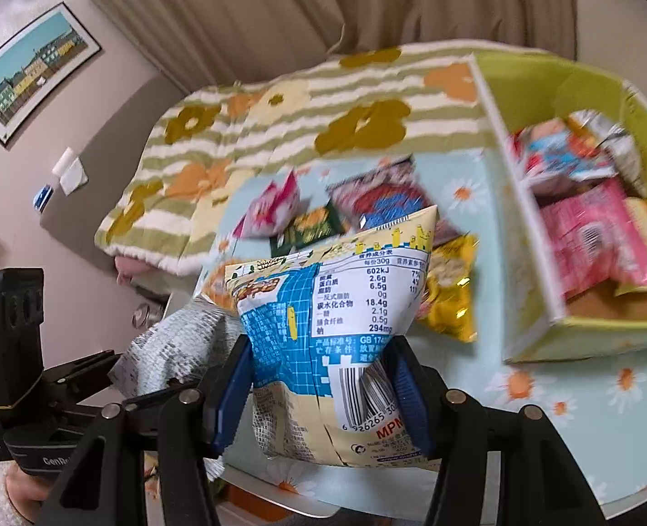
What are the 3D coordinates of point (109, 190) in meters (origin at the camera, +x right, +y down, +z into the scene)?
(-0.941, -0.332, 0.939)

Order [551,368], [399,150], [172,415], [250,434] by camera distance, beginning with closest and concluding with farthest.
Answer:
[172,415]
[551,368]
[250,434]
[399,150]

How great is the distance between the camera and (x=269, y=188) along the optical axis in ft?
1.09

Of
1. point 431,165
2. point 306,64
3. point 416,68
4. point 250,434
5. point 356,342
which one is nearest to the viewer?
point 356,342

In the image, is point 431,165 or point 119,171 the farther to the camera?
point 119,171

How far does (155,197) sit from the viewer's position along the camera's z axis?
80.4 centimetres

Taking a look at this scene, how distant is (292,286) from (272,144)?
0.80 m

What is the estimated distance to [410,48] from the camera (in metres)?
0.79

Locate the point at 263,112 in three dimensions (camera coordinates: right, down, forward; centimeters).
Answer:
(-22.6, -57.8, 94.3)

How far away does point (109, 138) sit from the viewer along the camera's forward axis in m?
0.92

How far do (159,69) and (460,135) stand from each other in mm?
1602

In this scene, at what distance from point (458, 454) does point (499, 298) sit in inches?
7.81

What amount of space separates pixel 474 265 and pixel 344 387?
19.6 centimetres

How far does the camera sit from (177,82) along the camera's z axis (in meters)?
1.21

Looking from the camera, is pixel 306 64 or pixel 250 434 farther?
pixel 306 64

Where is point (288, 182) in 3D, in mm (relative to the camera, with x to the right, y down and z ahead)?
(-41, -95, 319)

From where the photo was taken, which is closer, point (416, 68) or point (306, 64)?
point (416, 68)

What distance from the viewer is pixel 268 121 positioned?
89.6cm

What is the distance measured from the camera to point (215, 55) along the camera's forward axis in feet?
3.80

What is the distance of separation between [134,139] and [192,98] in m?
0.37

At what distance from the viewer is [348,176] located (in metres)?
0.35

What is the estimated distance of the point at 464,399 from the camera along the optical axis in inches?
2.70

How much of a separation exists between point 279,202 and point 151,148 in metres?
1.10
